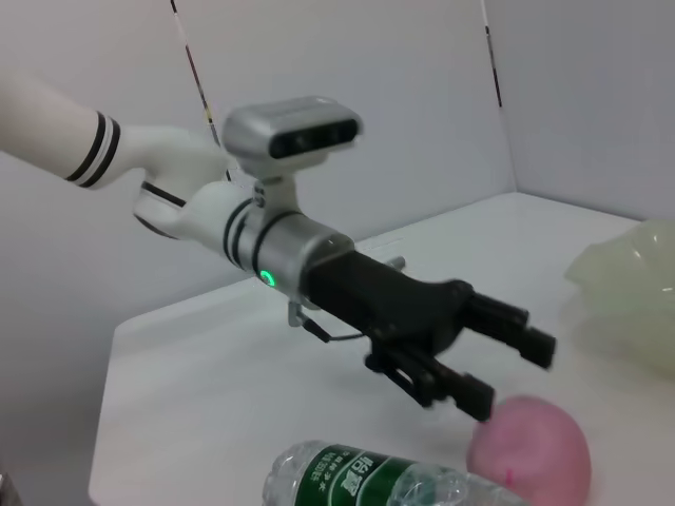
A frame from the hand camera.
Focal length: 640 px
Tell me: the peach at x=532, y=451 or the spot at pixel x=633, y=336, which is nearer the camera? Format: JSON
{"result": "peach at x=532, y=451"}
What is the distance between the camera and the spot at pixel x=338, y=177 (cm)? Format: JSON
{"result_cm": 86.7}
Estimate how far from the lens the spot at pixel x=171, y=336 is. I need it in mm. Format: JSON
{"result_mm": 742}
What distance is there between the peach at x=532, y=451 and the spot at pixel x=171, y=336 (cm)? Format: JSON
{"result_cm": 49.8}
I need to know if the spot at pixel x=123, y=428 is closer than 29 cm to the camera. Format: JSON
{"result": false}
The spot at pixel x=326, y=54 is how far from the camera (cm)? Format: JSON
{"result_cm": 81.8}
